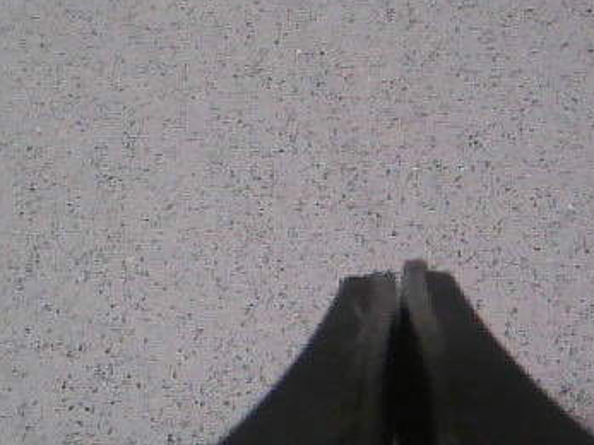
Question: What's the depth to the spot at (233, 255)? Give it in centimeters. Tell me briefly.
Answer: Looks like 40.8 cm.

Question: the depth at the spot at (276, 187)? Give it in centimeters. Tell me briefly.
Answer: I'd estimate 41.9 cm.

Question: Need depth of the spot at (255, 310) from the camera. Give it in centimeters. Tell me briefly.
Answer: Around 39.0 cm.

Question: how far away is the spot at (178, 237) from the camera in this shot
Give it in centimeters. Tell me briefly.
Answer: I'd say 42.5 cm.

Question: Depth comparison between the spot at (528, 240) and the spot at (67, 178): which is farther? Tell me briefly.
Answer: The spot at (67, 178) is further away.

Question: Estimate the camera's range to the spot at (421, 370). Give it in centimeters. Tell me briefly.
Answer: It's 9.8 cm away.

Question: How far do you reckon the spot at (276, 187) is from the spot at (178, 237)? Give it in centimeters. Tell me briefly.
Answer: Around 5.3 cm.

